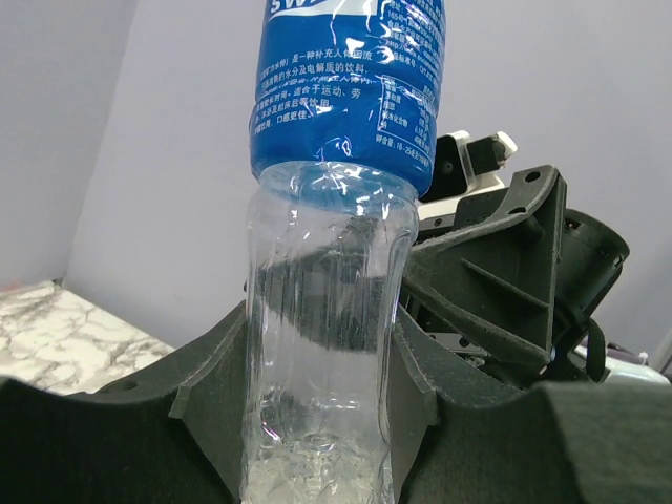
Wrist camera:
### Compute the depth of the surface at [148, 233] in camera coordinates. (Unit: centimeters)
79.0 cm

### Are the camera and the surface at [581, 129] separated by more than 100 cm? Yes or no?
no

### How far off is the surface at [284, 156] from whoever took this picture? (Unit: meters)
0.115 m

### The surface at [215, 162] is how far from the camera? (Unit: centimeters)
73.8 cm

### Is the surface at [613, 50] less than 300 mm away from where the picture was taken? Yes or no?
no

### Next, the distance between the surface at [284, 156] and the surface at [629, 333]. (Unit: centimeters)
70.7 cm

